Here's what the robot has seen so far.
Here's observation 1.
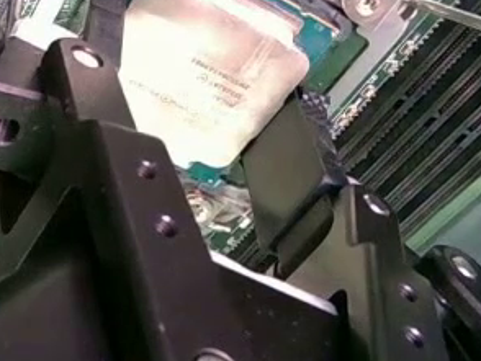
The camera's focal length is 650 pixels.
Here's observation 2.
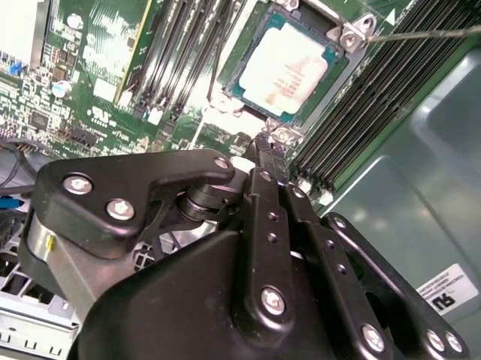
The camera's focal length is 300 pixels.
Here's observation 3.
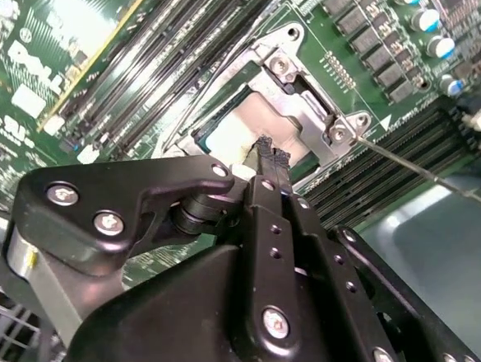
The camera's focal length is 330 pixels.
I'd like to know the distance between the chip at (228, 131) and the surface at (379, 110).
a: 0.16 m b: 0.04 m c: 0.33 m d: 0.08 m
d
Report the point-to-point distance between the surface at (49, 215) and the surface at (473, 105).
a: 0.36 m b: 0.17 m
b
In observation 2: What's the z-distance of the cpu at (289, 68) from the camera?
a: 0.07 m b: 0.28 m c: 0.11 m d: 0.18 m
d
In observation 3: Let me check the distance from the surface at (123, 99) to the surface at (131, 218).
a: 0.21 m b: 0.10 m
b
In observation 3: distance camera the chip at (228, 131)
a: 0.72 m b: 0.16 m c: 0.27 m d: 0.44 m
b
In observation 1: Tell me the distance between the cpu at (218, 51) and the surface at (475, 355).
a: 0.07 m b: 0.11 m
a
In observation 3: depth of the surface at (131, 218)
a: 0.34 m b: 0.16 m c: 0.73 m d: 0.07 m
d
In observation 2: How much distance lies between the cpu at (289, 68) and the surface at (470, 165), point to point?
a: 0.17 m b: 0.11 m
b
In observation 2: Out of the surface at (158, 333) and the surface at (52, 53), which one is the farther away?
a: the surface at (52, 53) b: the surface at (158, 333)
a
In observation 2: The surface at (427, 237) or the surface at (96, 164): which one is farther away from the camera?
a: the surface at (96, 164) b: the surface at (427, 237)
b
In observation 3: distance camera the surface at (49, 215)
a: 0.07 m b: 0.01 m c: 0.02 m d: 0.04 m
a
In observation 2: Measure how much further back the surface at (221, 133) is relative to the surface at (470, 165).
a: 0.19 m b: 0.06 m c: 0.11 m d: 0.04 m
b
